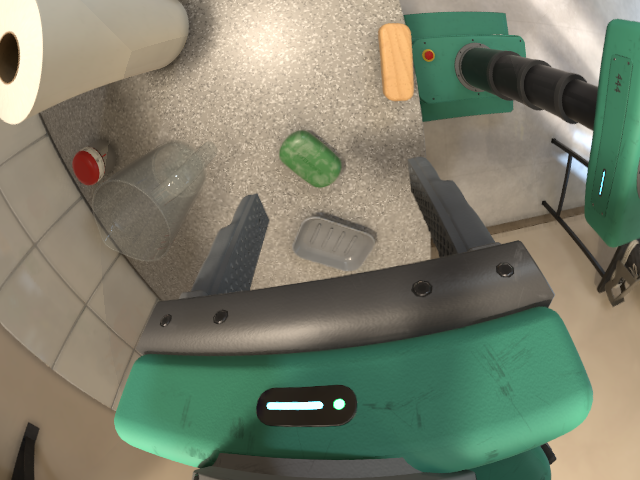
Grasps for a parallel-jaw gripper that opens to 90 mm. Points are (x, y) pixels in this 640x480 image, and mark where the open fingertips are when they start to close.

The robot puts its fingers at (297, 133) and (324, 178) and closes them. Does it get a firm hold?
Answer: No

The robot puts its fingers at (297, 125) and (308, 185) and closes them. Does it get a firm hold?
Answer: Yes

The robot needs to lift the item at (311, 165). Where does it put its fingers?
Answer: [[293, 174], [330, 137]]

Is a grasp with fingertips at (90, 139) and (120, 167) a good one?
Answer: No

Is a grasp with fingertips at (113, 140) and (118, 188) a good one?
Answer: No

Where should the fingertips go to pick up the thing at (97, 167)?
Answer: [[83, 141], [106, 182]]

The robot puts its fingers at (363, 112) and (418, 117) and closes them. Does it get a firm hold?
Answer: No

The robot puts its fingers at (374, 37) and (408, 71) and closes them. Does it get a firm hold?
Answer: No

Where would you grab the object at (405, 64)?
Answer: [[369, 62], [416, 61]]

